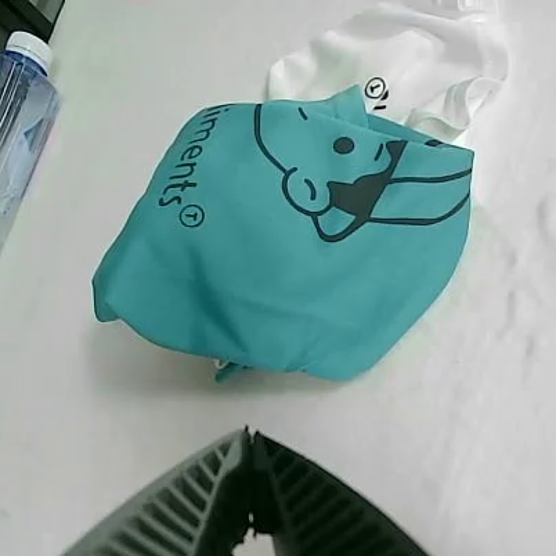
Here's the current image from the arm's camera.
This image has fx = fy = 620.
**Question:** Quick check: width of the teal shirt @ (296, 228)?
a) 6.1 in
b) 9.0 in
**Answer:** a)

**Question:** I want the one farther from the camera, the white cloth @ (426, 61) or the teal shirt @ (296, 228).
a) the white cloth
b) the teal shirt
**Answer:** a)

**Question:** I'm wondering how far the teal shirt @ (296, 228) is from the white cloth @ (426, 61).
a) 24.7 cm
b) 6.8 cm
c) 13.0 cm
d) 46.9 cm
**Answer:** c)

